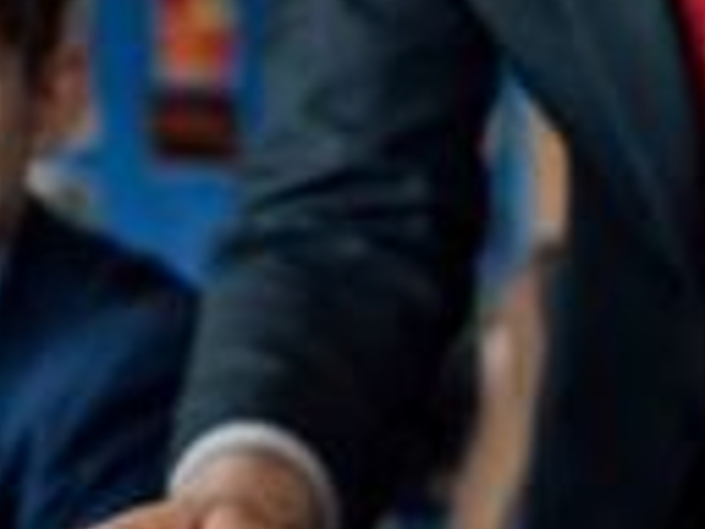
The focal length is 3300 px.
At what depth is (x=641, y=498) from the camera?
108 centimetres

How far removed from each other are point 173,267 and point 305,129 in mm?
69

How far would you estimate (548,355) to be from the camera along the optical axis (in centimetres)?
112

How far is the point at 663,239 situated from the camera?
104 centimetres

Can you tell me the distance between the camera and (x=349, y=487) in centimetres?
102

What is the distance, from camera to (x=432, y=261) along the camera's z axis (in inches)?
44.4

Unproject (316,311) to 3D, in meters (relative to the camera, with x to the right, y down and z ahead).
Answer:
(-0.01, 0.01, 1.06)

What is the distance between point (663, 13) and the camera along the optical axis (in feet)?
3.29

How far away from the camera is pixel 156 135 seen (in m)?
3.58

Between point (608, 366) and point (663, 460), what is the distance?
4cm

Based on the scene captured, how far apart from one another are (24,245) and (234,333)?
0.24 feet

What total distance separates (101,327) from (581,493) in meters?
0.19

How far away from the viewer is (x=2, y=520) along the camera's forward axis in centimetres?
98

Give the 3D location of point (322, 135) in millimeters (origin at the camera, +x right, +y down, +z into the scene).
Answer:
(-10, -44, 1120)

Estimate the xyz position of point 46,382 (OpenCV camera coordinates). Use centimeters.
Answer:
(-9, 4, 99)

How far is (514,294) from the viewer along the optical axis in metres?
2.87

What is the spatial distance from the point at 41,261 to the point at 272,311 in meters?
0.08
